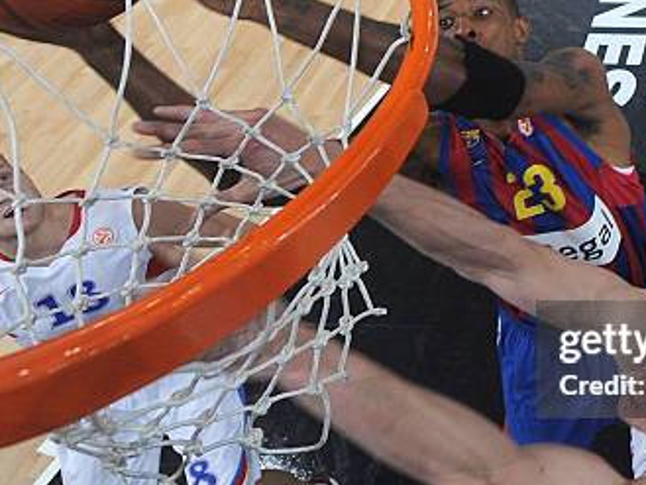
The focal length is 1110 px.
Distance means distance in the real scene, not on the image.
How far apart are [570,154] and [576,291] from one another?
1.28 feet

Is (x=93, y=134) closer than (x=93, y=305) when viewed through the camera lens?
No

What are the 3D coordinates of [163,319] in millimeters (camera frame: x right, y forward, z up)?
(-183, 1319, -88)

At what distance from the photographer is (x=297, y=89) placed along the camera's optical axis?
4.16 metres

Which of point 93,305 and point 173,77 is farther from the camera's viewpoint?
point 173,77

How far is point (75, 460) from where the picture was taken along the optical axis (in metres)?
2.50

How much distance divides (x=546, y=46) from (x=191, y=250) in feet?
7.58

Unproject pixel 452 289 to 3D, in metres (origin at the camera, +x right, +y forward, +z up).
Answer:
(0.39, 3.36, -0.14)

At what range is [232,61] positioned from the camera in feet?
14.4

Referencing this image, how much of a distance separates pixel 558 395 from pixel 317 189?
161cm

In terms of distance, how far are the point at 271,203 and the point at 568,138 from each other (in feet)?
2.73

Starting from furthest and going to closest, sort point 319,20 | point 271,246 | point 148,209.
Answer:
point 319,20 > point 148,209 > point 271,246

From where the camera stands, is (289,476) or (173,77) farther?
(173,77)

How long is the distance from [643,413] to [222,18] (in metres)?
2.58

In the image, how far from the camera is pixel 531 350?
2.95 metres

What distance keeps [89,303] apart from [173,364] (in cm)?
112

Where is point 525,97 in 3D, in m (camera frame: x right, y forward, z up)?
(0.47, 2.57, 0.34)

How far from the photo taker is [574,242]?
2.93 metres

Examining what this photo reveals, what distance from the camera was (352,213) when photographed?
5.01ft

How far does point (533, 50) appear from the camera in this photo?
4144 mm

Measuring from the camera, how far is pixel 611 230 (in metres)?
2.97

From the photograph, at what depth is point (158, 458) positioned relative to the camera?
2.70 metres

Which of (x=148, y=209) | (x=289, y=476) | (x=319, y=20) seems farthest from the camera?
(x=319, y=20)
